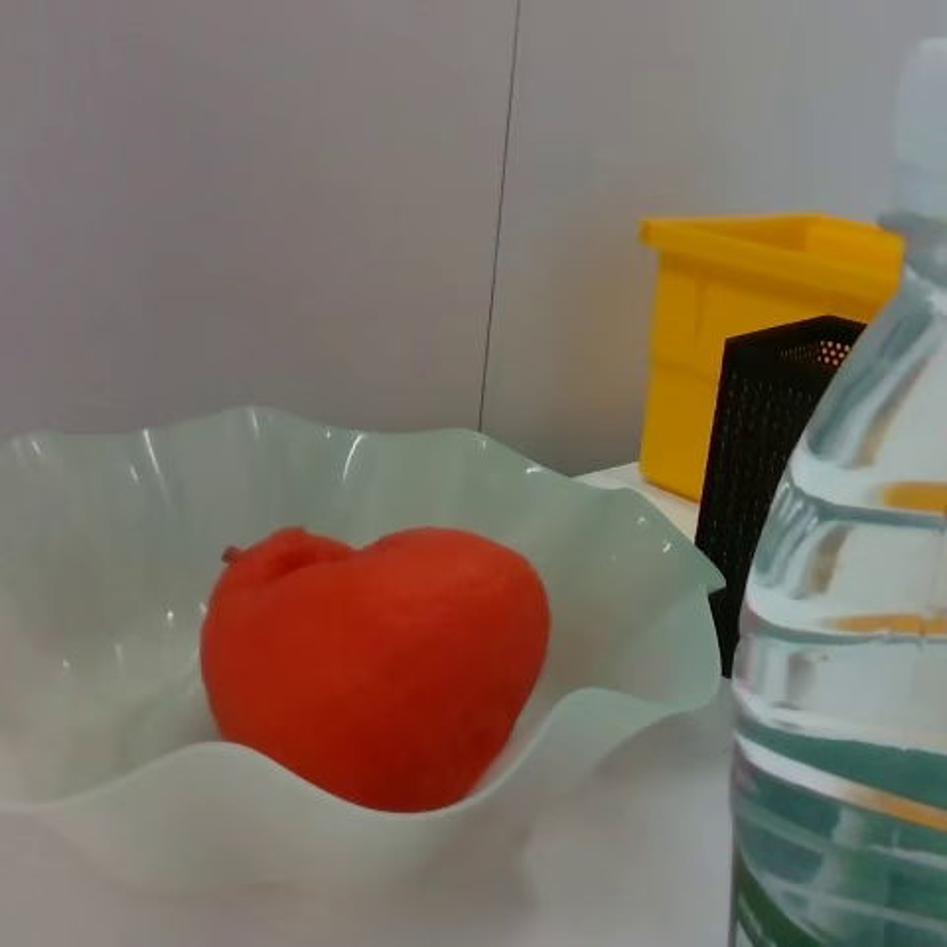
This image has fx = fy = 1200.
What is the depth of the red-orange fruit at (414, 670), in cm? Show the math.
True size ~ 8.1 cm
Opposite edges: (201, 668), (541, 672)
Size in pixels = sqrt((541 - 201)**2 + (672 - 668)**2) = 340 px
Depth = focal length * true size / size in pixels = 1200 * 8.1 / 340 = 28.6 cm
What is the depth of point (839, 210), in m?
0.717
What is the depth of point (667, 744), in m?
0.347
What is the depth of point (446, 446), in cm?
39.8
